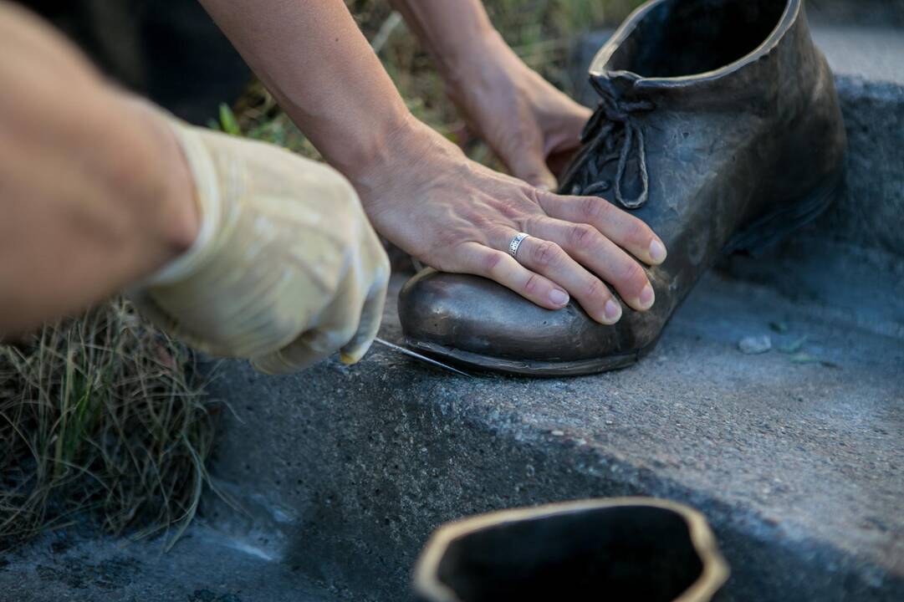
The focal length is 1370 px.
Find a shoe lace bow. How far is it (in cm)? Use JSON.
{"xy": [607, 140], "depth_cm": 88.7}
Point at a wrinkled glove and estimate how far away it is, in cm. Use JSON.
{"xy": [270, 259], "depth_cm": 62.2}
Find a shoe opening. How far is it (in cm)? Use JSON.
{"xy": [575, 558], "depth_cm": 61.1}
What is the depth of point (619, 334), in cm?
81.7
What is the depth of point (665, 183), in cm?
85.6
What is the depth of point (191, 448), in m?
0.891
